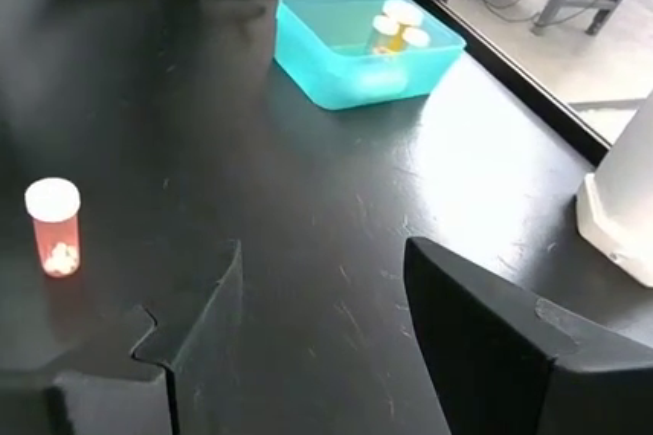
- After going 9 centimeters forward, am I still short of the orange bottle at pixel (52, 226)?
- yes
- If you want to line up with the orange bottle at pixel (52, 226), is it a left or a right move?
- Left!
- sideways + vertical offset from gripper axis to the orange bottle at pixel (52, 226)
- 13.9 centimeters to the left; 6.4 centimeters down
